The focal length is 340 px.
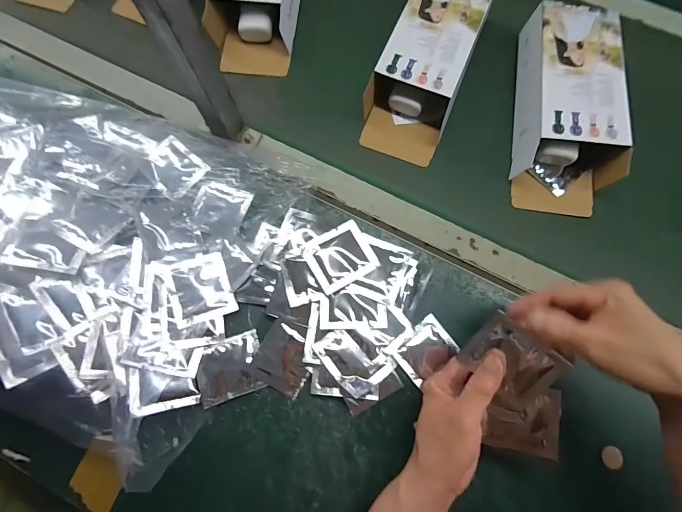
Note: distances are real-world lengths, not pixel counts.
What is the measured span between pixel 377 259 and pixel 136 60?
0.55 meters

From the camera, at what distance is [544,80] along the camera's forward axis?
40.2cm

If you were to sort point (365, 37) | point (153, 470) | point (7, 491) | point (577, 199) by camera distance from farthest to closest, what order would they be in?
1. point (7, 491)
2. point (365, 37)
3. point (577, 199)
4. point (153, 470)

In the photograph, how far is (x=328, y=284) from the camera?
1.228ft

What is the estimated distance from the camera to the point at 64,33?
1.772 feet

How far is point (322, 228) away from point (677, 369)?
328 millimetres

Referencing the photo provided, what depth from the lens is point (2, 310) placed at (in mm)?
316

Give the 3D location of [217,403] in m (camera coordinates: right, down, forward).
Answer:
(-0.130, 0.156, 0.363)

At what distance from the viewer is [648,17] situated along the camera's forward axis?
48.8cm

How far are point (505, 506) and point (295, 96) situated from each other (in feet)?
1.79

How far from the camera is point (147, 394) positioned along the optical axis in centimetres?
32.8

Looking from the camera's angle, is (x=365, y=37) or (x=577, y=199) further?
(x=365, y=37)

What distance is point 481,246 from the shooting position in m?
0.41

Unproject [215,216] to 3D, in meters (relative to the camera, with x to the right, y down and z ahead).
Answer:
(-0.152, -0.047, 0.415)

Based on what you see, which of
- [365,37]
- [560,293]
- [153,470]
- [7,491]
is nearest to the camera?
[560,293]

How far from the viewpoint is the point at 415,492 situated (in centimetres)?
28.9

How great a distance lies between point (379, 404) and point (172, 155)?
386 millimetres

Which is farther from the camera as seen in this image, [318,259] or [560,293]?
[318,259]

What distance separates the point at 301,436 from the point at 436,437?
141 mm

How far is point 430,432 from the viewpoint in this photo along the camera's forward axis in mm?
304

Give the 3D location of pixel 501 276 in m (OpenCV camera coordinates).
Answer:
(0.184, 0.023, 0.395)

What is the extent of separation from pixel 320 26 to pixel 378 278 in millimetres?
381

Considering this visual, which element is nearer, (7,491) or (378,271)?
(378,271)
